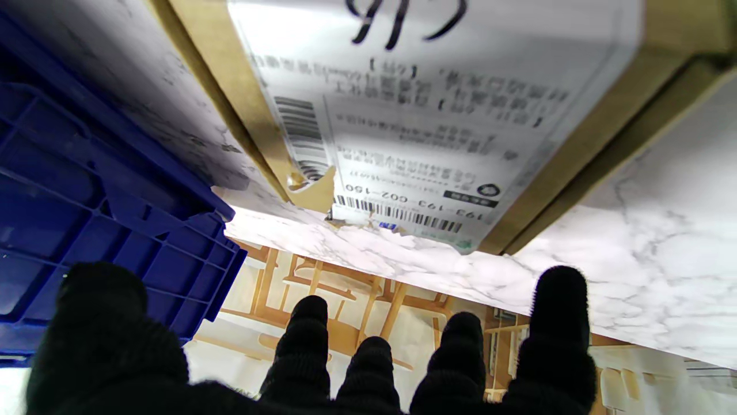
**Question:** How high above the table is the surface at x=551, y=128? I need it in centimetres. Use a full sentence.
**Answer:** Relative to the table, the height of the surface at x=551, y=128 is 3.2 cm.

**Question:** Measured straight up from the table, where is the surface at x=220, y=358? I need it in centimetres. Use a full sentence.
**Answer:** The surface at x=220, y=358 is 19.5 cm above the table.

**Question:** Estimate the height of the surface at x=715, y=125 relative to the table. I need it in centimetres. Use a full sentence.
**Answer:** Measured up from the table, the surface at x=715, y=125 is at 0.0 cm.

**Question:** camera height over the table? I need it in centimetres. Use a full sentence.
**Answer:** The camera is 8.5 cm above the table.

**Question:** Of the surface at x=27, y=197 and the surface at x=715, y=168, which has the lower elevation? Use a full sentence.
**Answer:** Of the surface at x=27, y=197 and the surface at x=715, y=168, the surface at x=715, y=168 is lower.

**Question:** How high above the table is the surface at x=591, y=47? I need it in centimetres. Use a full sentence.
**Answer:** Relative to the table, the height of the surface at x=591, y=47 is 3.1 cm.

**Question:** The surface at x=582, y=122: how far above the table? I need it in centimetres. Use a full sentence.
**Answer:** Relative to the table, the height of the surface at x=582, y=122 is 3.2 cm.

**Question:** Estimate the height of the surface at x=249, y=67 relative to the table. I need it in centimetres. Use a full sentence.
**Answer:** The surface at x=249, y=67 is 3.3 cm above the table.

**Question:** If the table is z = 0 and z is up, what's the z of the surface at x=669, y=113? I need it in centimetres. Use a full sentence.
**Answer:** Measured up from the table, the surface at x=669, y=113 is at 3.2 cm.

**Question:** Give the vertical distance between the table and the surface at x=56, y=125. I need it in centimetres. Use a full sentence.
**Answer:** Relative to the table, the height of the surface at x=56, y=125 is 4.0 cm.

